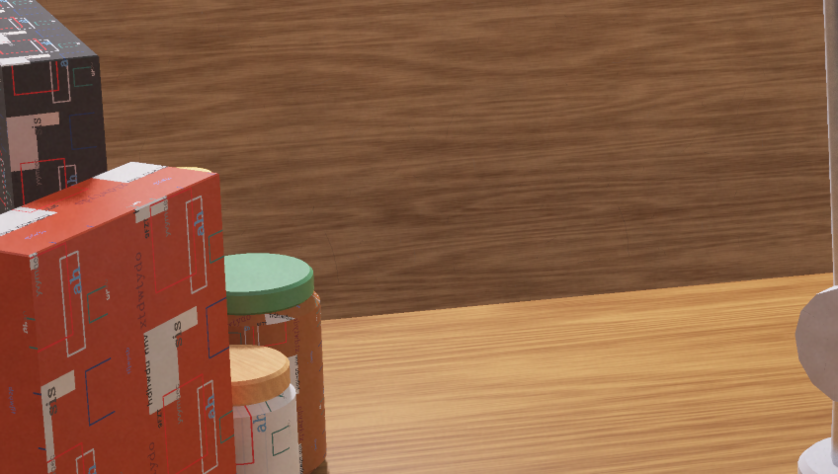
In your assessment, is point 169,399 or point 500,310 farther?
point 500,310

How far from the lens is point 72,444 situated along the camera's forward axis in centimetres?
102.9

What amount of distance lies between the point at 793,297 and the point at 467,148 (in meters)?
0.39

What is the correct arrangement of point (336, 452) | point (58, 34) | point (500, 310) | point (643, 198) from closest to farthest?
point (58, 34) → point (336, 452) → point (500, 310) → point (643, 198)

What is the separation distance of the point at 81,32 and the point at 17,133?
66.0 centimetres

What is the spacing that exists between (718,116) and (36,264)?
1.03 meters

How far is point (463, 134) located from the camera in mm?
1864

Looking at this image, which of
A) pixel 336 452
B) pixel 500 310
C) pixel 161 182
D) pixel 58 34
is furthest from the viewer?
pixel 500 310

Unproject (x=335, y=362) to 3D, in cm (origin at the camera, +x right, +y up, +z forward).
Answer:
(-5.9, -8.9, 148.6)

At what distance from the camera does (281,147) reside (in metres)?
1.83

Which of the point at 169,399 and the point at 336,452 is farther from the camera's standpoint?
the point at 336,452

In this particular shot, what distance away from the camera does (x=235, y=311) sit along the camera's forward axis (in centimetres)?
124.6

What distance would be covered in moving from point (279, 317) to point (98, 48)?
59.5cm

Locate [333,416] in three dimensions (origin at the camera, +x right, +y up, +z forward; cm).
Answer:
(-5.7, -11.9, 139.1)

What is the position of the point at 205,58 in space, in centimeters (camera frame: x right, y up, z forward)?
(-18.3, 15.3, 179.7)

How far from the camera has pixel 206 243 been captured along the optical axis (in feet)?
3.64

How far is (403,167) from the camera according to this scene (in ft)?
6.11

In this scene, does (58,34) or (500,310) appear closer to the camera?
(58,34)

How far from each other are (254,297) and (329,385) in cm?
21.4

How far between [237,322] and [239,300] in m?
0.01

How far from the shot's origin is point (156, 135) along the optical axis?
1.81 m

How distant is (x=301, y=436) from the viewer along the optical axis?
1279mm

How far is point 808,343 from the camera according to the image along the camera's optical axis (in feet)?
3.87
